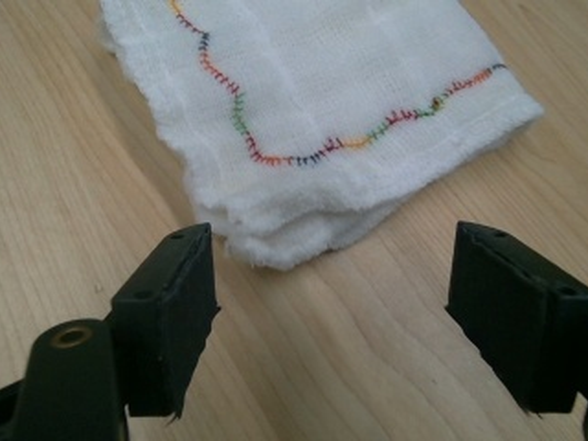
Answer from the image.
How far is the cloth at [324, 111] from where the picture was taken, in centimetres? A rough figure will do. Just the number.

15

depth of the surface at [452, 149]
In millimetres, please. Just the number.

157

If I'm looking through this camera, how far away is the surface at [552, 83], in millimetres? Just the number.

207

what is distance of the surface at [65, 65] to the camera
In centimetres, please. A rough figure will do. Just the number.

16

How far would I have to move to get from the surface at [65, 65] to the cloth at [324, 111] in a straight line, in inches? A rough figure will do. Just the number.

4

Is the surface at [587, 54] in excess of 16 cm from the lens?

Yes.

